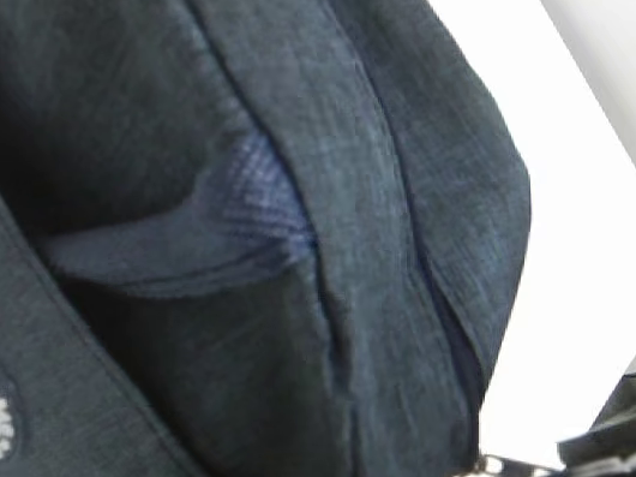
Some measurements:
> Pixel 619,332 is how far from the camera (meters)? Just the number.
0.523
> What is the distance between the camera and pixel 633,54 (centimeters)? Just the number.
63.5
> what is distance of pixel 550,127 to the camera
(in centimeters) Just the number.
58.9
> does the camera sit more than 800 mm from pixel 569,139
No.
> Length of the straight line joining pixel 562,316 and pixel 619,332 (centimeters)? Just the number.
7.1
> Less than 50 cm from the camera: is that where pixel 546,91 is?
No.
